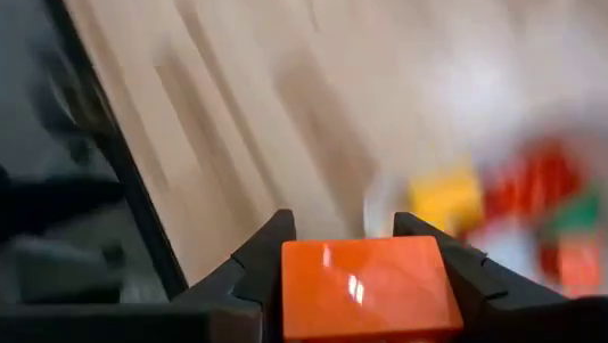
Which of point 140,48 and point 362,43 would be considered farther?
point 140,48

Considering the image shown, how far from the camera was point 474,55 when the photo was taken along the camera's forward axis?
27.0 cm

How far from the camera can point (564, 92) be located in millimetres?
252

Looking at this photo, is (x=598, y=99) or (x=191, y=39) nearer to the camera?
(x=598, y=99)

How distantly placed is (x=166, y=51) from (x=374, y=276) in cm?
33.0

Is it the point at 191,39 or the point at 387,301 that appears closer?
the point at 387,301

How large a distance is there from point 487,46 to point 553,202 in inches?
4.77

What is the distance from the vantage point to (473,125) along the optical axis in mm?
266

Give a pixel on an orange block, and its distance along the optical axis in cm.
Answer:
(367, 287), 7.0 cm

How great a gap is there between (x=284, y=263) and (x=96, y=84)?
0.36 metres

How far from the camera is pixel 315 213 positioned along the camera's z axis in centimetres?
29.3

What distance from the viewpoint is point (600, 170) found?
0.24 meters

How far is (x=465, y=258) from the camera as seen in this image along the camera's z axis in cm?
7.5

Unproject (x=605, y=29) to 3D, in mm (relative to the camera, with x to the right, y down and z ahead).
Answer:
(210, -99, 247)

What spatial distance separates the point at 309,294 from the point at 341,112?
23.7 cm

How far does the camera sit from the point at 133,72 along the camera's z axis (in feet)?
1.14

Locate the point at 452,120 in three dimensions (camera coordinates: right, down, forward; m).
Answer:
(0.110, -0.038, 0.270)

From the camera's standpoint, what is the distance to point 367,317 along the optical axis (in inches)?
2.61
